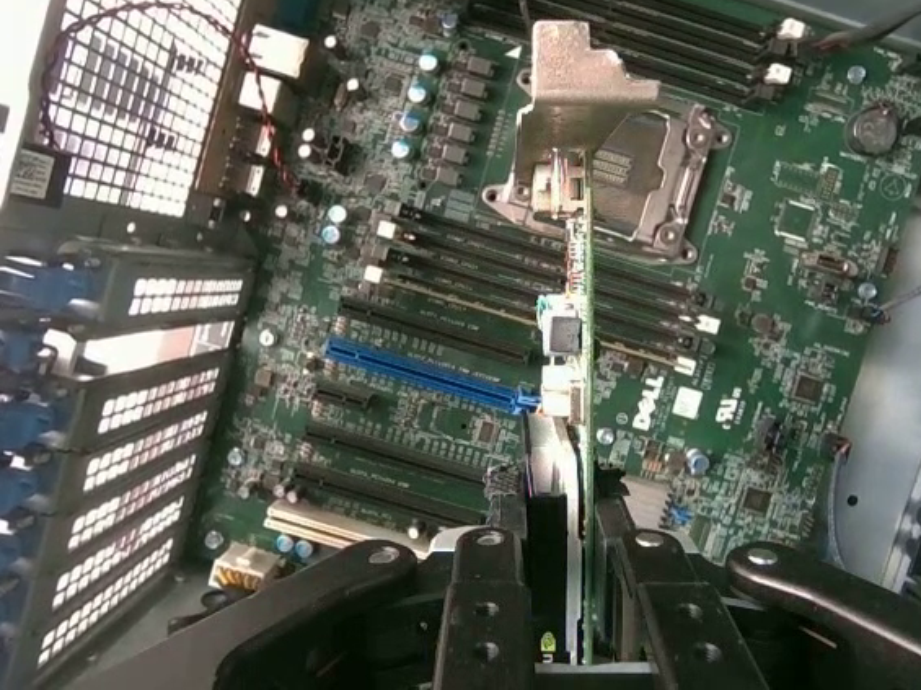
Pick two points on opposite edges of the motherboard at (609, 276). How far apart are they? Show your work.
Actual size: about 29.1 cm
Edge pixels: (248, 223), (878, 317)
Size in pixels = sqrt((878 - 248)^2 + (317 - 223)^2) = 637 px
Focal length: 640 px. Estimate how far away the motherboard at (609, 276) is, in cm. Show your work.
Distance from the camera = focal length * actual size / size in pixels = 640 * 29.1 / 637 = 29.2 cm
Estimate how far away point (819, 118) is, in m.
0.298
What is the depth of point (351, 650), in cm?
9.6
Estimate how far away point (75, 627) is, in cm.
22.7
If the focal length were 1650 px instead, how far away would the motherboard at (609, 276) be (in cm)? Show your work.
Distance from the camera = focal length * actual size / size in pixels = 1650 * 29.1 / 637 = 75.4 cm
